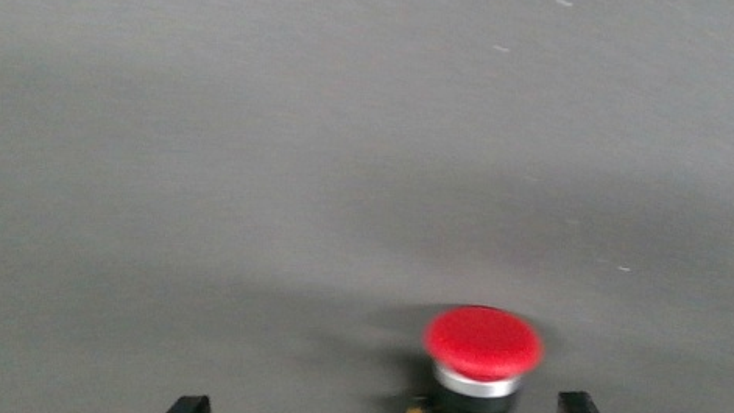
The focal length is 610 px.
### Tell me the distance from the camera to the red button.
20.3 centimeters.

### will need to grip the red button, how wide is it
3.8 centimeters.

